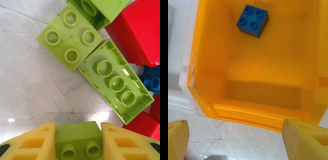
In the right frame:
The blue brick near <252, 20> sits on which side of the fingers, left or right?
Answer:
The blue brick near <252, 20>? right.
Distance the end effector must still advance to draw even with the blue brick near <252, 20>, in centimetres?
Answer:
Looks like 12.8 centimetres.
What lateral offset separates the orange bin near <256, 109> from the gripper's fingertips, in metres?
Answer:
Maybe 0.023 metres to the right.
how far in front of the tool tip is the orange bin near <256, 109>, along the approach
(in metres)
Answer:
Roughly 0.051 metres ahead of the tips.
